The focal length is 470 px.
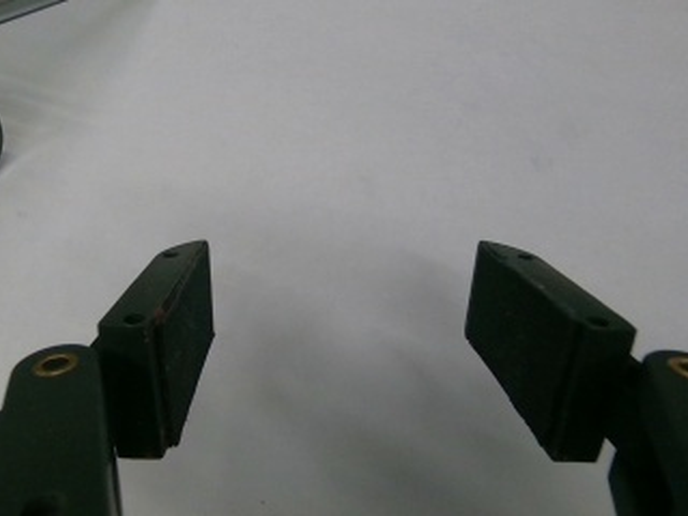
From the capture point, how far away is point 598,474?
0.112 m

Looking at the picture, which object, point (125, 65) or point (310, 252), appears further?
point (125, 65)

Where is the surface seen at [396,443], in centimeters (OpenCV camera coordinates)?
(1.2, 4.4, 11.3)

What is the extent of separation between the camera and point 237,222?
0.469 ft

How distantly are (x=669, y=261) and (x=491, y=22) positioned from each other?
117mm

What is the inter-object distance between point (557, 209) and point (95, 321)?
140 millimetres

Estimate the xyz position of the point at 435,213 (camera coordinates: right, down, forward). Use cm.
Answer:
(2.8, -1.4, 14.7)

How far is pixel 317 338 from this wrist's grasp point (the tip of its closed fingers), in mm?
20

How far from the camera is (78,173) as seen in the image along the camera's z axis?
0.151 meters

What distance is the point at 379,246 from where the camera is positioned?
0.140 meters

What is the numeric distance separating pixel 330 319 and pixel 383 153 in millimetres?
62

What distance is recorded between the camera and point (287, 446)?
11.1 cm

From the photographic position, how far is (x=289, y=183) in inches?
5.93

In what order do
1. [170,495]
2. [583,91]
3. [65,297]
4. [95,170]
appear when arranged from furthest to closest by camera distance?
[583,91], [95,170], [65,297], [170,495]

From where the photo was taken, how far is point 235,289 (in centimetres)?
13.1

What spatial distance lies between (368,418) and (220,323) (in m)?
0.046

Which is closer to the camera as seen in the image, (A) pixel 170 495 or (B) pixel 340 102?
(A) pixel 170 495

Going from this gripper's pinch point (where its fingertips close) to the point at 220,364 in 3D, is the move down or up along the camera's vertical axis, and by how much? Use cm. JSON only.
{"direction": "down", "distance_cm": 2.2}

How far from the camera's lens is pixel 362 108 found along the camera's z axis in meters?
0.169

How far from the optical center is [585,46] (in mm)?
189

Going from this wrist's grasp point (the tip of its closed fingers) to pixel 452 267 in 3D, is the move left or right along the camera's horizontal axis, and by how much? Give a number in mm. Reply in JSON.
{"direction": "right", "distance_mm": 33}

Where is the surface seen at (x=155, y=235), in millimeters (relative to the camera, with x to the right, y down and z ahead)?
(-58, -7, 140)

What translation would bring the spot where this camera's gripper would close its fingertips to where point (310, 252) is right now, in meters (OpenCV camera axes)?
(-0.008, -0.008, 0.026)

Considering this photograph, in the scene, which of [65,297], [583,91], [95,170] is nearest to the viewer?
[65,297]

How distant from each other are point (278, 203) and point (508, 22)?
12.8cm

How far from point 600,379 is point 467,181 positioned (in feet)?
0.307
